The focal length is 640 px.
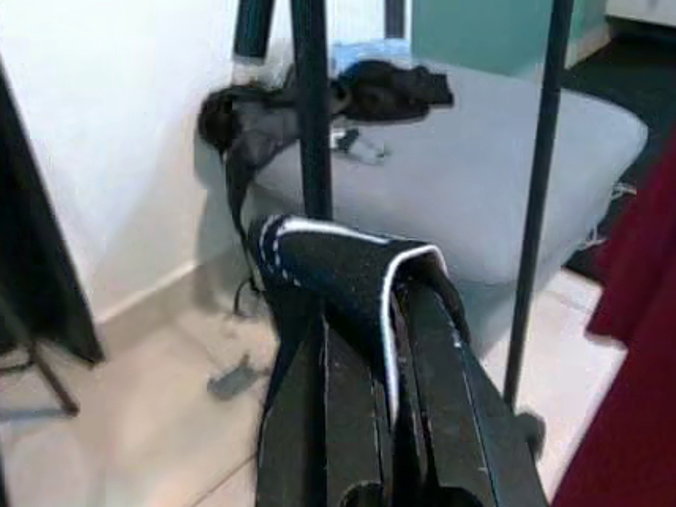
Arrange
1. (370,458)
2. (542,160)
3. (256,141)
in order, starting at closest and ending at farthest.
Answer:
(370,458) → (542,160) → (256,141)

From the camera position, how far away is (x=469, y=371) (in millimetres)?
79

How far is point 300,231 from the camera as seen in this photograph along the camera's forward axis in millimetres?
104

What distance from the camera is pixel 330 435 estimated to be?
7.1 centimetres

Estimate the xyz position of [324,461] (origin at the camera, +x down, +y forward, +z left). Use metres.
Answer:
(0.022, 0.070, 0.002)

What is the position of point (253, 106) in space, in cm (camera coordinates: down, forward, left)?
(-24.4, 102.1, 14.1)

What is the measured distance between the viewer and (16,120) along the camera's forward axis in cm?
85.6

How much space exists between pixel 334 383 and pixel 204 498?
3.078ft

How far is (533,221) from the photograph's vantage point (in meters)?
0.69

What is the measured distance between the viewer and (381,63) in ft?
3.60

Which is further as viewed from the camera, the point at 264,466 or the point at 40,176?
the point at 40,176

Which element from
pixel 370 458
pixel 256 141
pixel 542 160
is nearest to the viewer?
pixel 370 458

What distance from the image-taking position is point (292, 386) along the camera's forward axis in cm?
8.0

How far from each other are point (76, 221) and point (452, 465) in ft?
3.32

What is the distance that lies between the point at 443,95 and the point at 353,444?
1058 millimetres

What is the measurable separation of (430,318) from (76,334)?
44.71 inches

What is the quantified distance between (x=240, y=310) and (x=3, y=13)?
695 millimetres

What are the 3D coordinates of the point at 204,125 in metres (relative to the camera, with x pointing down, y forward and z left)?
(-0.224, 1.072, 0.233)

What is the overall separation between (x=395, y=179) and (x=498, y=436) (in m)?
0.84

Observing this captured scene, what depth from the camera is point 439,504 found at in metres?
0.07

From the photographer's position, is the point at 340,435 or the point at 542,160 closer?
the point at 340,435

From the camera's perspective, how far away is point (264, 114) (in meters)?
1.01

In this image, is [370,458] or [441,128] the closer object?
[370,458]
